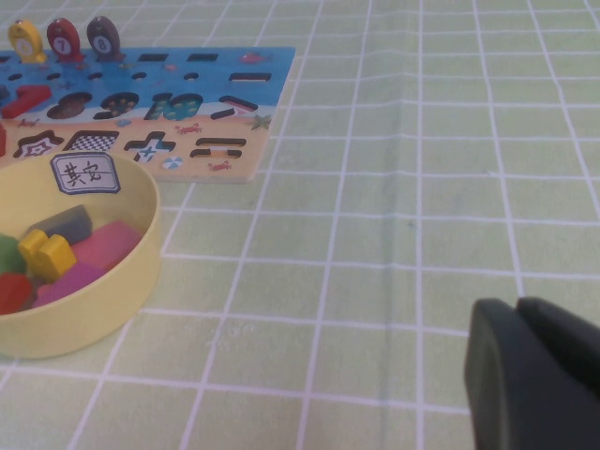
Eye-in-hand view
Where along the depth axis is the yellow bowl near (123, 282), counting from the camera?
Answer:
0.286 m
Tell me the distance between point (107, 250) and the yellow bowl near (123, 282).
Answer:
0.056 m
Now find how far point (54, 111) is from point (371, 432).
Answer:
0.388 m
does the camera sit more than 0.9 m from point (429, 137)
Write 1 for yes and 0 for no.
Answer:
0
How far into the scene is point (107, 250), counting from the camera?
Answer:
0.334 m
